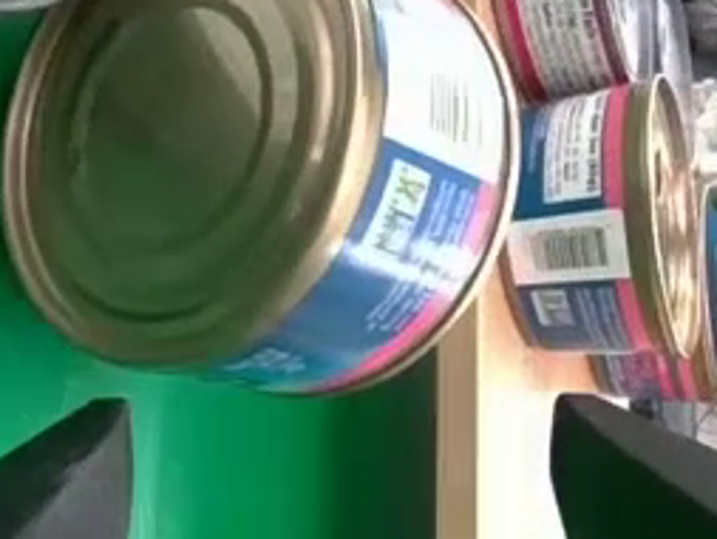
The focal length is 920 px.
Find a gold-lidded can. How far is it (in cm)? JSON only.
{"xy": [262, 148], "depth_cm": 13.4}
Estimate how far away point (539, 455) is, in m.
0.294
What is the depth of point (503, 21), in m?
0.284
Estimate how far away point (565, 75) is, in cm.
28.8
